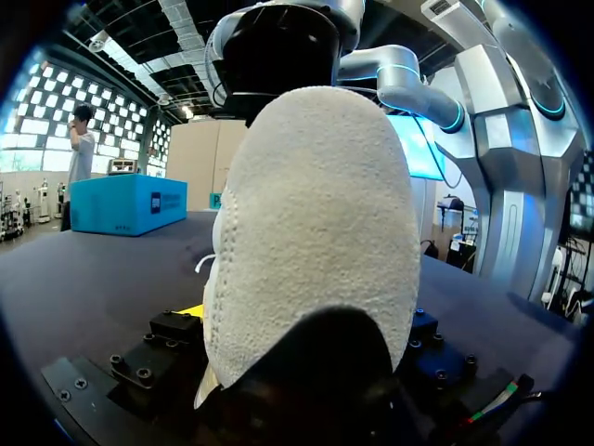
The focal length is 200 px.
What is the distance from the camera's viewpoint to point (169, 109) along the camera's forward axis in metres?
4.409

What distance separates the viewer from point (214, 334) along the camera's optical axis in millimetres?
48

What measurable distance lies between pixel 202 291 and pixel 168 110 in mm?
6941

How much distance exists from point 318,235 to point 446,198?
3.168m

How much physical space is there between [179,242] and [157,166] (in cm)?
611.3

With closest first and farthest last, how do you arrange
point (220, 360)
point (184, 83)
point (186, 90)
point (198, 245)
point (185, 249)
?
point (220, 360) < point (185, 249) < point (198, 245) < point (184, 83) < point (186, 90)

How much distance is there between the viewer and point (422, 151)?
1.454 meters

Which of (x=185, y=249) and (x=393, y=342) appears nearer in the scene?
(x=393, y=342)

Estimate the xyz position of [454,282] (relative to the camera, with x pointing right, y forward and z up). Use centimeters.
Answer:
(24.1, 21.8, -8.3)

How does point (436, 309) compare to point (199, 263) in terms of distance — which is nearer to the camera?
point (436, 309)

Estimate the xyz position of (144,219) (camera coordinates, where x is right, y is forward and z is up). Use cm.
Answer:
(-36.2, 36.8, 1.8)

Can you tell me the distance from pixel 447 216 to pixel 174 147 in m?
4.015

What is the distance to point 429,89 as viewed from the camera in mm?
339

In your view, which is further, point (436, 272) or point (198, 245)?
point (198, 245)

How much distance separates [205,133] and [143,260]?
254.7 centimetres

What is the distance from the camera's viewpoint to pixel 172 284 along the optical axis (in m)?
0.175

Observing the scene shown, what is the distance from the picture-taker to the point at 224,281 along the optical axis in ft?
0.164

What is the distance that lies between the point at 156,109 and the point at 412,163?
22.698 ft

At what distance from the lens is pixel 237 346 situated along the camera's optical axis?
4.6 cm

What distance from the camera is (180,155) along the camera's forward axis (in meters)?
2.232

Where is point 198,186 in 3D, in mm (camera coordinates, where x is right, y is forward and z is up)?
(-1271, 2299, 536)

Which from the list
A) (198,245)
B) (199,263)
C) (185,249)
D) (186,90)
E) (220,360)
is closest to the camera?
(220,360)

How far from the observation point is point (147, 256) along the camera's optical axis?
236mm
